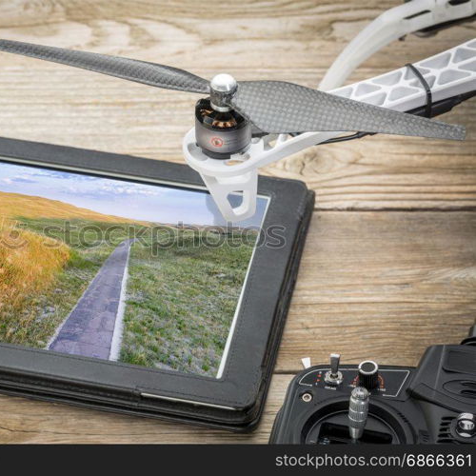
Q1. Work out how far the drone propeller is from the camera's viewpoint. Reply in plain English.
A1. 801 mm or so.

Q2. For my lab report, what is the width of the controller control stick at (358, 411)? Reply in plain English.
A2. Close to 8 mm.

